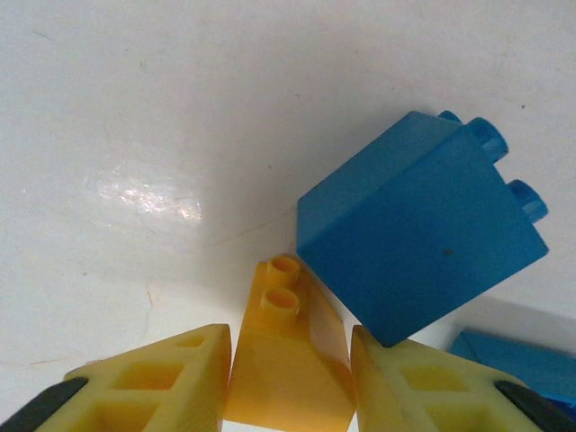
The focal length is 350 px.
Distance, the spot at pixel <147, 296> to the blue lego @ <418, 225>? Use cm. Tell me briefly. From the spot at pixel <147, 296> to the blue lego @ <418, 225> it is 8.7 centimeters.
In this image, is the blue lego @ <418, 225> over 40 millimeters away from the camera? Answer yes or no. Yes.
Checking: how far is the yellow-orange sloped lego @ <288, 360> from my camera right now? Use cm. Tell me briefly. The distance from the camera to the yellow-orange sloped lego @ <288, 360> is 8.0 centimeters.
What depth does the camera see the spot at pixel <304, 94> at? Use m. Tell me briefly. Seen from the camera, the spot at pixel <304, 94> lies at a depth of 0.088 meters.
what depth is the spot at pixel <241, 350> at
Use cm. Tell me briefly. Relative to the camera, the spot at pixel <241, 350> sits at a depth of 7.9 centimeters.
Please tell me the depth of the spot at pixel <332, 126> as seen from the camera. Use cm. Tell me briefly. The estimated depth of the spot at pixel <332, 126> from the camera is 9.1 centimeters.
